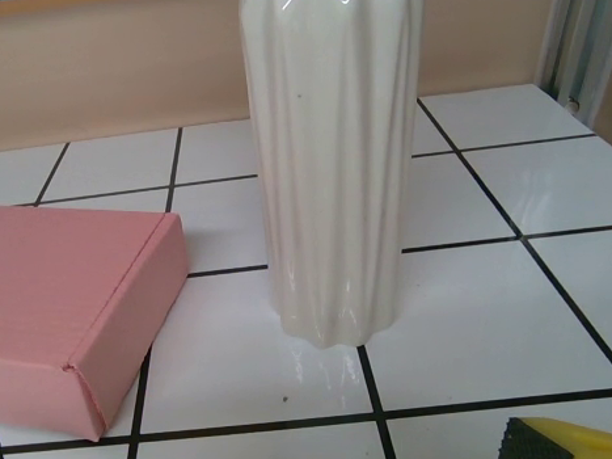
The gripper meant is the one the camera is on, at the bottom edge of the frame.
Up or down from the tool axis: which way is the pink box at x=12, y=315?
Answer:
down
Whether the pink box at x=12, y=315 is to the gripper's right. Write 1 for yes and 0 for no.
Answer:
0
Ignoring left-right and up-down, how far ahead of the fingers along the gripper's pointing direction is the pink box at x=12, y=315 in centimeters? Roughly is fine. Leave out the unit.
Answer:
12
